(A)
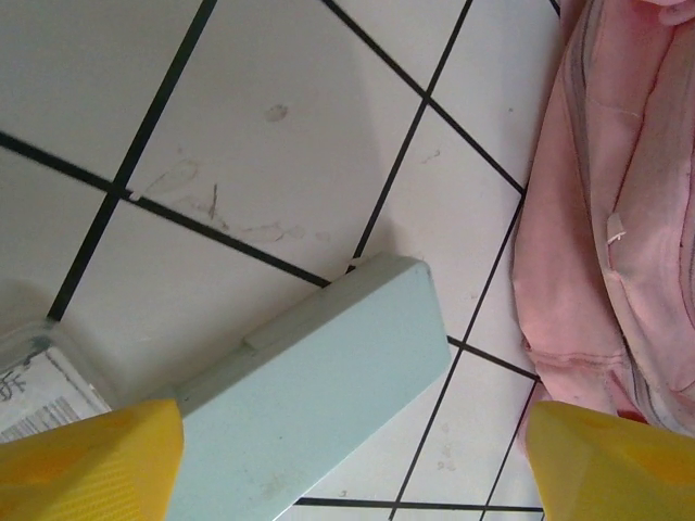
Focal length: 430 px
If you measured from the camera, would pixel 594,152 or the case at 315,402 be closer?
The case at 315,402

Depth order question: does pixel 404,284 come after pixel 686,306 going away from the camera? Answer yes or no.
No

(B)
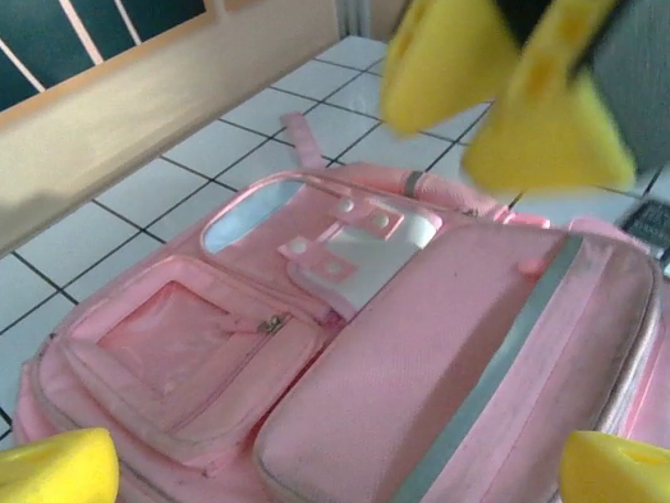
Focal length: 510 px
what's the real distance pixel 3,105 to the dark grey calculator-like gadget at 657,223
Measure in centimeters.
Roughly 64.0 cm

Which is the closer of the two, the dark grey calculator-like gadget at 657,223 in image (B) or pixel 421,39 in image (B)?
Pixel 421,39 in image (B)

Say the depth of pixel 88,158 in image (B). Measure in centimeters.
Roughly 59.0 cm

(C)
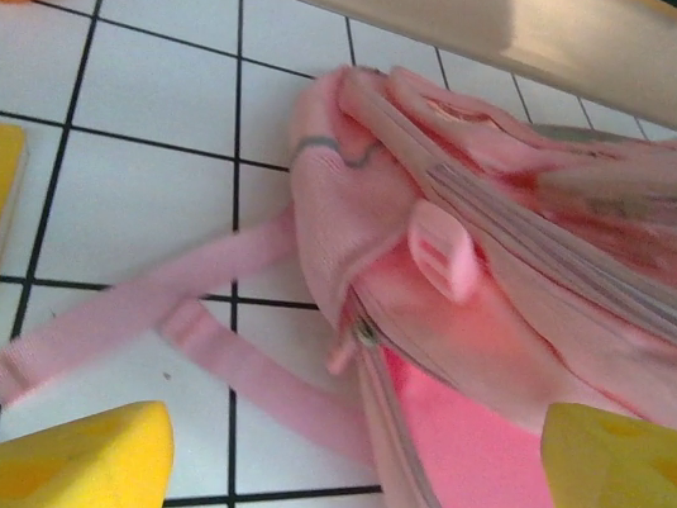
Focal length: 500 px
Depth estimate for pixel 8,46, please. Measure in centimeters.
Roughly 30.1 cm

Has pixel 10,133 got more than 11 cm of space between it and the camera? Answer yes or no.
Yes

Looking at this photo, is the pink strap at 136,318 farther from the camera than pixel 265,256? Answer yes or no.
No

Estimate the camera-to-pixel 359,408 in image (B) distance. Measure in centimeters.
Roughly 25.8 cm

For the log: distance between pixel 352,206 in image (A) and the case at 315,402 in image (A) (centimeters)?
Roughly 8.4 cm

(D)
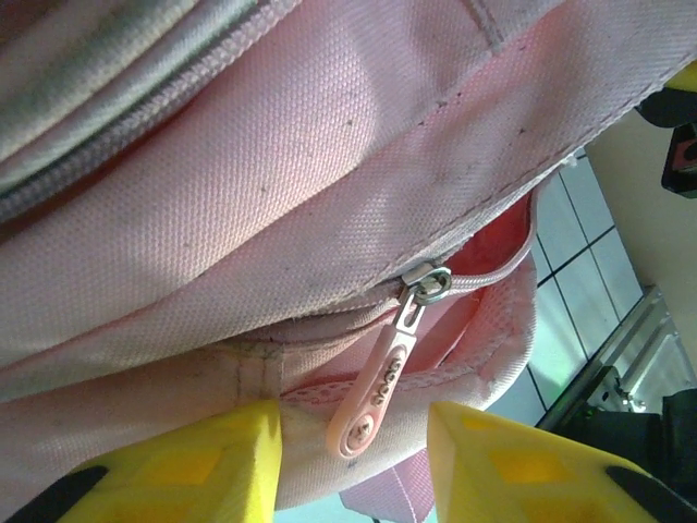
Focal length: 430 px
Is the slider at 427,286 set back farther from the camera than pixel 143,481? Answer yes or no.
Yes

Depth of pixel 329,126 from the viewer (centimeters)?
Roughly 6.9 cm

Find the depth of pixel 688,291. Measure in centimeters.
Roughly 57.3 cm

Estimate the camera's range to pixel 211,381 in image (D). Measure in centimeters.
Roughly 8.9 cm

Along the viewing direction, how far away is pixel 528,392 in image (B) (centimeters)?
Roughly 23.5 cm

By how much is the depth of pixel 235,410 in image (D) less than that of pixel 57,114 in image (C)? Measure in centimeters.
20.8 cm

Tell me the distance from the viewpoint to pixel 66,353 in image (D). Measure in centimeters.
Roughly 6.9 cm

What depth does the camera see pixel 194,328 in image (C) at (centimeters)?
Roughly 26.2 cm

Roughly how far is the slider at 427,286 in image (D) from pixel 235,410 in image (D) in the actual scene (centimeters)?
Roughly 4.6 cm

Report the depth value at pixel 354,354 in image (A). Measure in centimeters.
Roughly 17.5 cm

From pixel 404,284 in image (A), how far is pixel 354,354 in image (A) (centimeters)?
Roughly 3.6 cm

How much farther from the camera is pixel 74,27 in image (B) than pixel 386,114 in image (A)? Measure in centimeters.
34.8 cm

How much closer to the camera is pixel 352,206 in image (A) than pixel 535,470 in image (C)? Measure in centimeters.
5.9 cm

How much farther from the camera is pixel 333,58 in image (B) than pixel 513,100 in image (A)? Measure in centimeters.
54.5 cm

